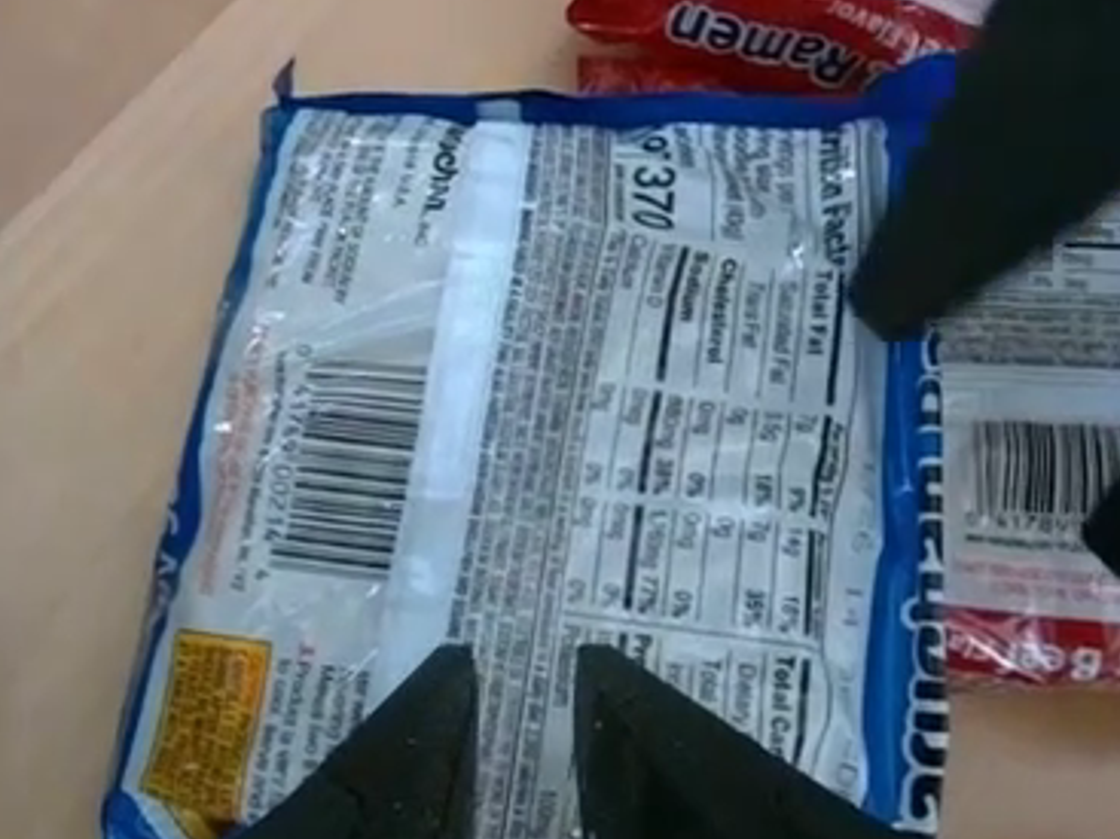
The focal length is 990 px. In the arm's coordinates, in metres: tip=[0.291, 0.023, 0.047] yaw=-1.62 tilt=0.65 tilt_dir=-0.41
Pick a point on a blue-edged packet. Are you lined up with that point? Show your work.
Blue-edged packet: at (602, 410)
Going straight down, the gripper lands at: (395, 713)
Offset right in the image ≈ 0.019 m
Offset up in the image ≈ 0.040 m
Image right, in the arm's axes = (cos(yaw), sin(yaw)) = (cos(-1.62), sin(-1.62)) = (-0.049, -0.999)
Image up, in the arm's axes = (-sin(yaw), cos(yaw)) = (0.999, -0.049)
Move = offset right * image right + offset up * image up = 0.019 * (-0.049, -0.999) + 0.040 * (0.999, -0.049) = (0.039, -0.021) m
New position = tip + move = (0.291, 0.023) + (0.039, -0.021) = (0.330, 0.002) m
Length of the move = sqrt(0.039^2 + (-0.021)^2) = 0.044 m
Lined up (within 0.02 m)? 0.044 >= 0.02, so no
